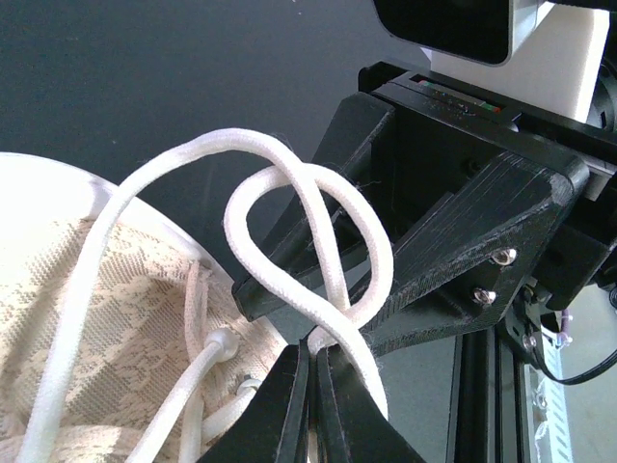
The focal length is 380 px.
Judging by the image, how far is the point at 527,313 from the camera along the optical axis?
0.357m

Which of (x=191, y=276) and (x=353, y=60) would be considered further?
(x=353, y=60)

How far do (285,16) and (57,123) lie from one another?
9.00 inches

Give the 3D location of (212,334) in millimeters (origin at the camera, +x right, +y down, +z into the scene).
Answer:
(-28, 29, 108)

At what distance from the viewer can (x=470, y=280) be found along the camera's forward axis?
122 millimetres

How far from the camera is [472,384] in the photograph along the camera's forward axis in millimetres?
282

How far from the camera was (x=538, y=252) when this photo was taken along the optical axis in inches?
4.12

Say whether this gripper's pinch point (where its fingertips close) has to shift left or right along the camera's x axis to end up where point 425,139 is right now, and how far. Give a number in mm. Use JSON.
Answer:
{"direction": "right", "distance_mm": 36}

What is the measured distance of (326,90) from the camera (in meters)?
0.312

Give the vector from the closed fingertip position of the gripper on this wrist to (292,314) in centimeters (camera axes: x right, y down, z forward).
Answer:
(-0.9, 0.8, 10.0)

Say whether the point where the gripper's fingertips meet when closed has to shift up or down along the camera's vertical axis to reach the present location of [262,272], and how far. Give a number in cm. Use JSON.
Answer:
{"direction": "up", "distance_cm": 2.5}

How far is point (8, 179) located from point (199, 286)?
5.5cm

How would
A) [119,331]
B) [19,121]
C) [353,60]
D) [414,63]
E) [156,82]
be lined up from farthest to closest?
[414,63], [353,60], [156,82], [19,121], [119,331]

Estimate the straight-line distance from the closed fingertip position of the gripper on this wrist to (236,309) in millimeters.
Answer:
38

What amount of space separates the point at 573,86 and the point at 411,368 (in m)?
0.185

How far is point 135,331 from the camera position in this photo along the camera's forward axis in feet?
0.368

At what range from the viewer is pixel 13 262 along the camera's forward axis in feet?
0.283

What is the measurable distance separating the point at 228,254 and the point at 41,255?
0.321ft

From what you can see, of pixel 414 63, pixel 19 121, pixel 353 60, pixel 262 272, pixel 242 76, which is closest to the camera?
pixel 262 272

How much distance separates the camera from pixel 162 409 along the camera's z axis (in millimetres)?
90

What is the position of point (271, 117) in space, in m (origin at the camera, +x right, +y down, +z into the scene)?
(-0.025, -0.077, 0.250)

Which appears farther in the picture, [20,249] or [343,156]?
[343,156]

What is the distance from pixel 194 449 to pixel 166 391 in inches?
0.98

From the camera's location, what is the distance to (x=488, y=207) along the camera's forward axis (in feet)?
0.307

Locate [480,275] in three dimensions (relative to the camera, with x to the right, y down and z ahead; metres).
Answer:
(0.054, 0.013, 0.118)
